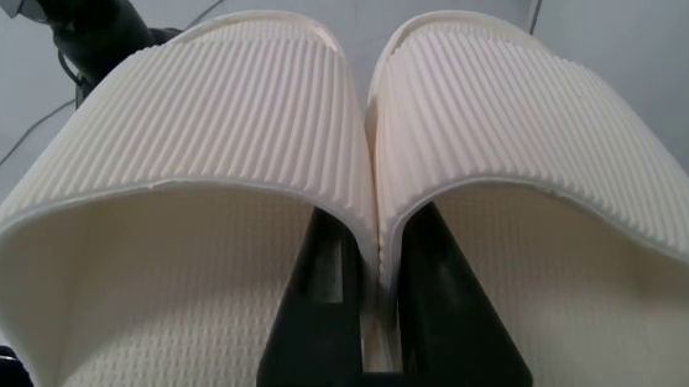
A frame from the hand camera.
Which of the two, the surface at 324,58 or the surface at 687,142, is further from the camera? surface at 687,142
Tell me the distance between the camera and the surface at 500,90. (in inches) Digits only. 4.8
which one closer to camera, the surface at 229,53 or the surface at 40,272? surface at 40,272
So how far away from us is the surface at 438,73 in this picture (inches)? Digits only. 5.2
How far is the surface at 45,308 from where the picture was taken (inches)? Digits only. 4.5
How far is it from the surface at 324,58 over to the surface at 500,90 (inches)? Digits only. 2.2
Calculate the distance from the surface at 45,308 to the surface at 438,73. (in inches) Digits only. 5.5
